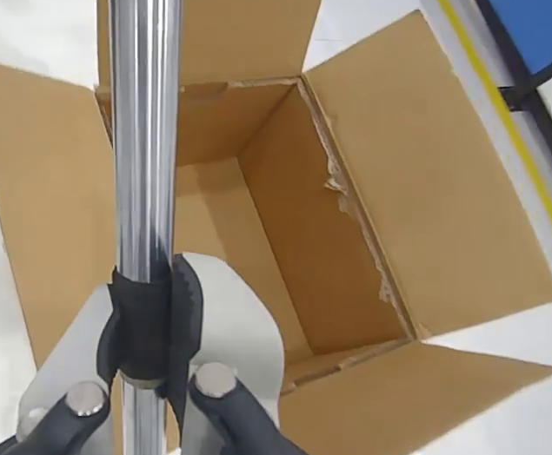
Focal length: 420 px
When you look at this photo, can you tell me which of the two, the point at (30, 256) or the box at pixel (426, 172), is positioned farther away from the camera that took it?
the box at pixel (426, 172)
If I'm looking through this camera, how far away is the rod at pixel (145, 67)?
0.094 meters
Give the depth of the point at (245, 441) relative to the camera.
0.072 meters
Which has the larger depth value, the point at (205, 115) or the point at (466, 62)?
the point at (466, 62)
